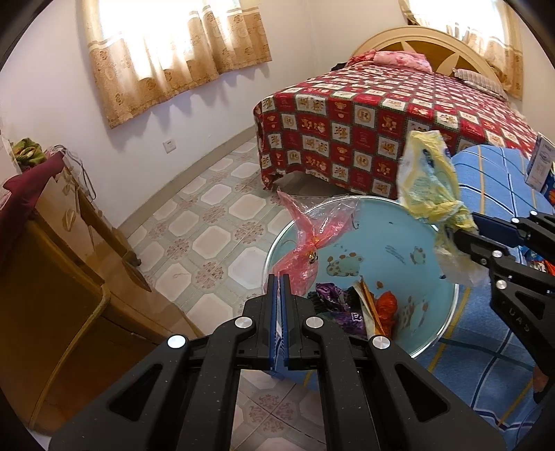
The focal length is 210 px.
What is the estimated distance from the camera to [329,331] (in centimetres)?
7.0

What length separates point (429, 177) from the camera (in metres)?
0.141

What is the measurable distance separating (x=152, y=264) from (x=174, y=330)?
77.0 centimetres

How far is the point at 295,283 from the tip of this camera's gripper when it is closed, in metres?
0.023

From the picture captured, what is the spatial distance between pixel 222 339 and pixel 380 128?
79.8cm

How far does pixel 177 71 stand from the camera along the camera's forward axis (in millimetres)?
1038

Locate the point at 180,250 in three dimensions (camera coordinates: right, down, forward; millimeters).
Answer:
(-550, 124, 1117)

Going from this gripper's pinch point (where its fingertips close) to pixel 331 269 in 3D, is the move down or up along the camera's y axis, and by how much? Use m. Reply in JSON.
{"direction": "down", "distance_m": 0.040}

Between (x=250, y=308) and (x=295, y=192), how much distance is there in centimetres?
118.6

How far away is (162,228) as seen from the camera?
1.276m

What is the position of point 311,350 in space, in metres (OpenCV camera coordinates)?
(0.012, 0.043, 0.065)

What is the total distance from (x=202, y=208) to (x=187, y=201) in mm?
199

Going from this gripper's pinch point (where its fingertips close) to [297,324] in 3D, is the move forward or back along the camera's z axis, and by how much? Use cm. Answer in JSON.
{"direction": "back", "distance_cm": 5.1}

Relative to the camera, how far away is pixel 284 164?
3.484ft

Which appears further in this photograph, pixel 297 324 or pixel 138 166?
pixel 138 166

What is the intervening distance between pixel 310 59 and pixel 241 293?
9.236 feet

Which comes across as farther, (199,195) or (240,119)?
(240,119)

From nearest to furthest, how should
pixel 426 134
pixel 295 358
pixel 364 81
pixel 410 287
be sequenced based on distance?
pixel 295 358, pixel 426 134, pixel 410 287, pixel 364 81

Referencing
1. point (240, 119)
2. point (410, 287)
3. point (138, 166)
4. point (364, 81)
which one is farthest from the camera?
point (240, 119)

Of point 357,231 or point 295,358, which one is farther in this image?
point 357,231

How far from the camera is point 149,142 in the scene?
1200 millimetres

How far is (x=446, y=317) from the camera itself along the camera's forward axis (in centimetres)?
14.4

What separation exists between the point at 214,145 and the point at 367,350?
1.864m

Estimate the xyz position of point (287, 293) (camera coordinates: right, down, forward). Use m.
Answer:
(0.005, 0.032, 0.101)

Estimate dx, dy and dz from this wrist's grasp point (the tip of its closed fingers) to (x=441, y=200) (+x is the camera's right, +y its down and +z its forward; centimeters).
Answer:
(13.1, -5.7, 0.2)

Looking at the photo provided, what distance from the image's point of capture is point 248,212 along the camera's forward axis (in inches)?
48.03

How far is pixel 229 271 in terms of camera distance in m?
0.974
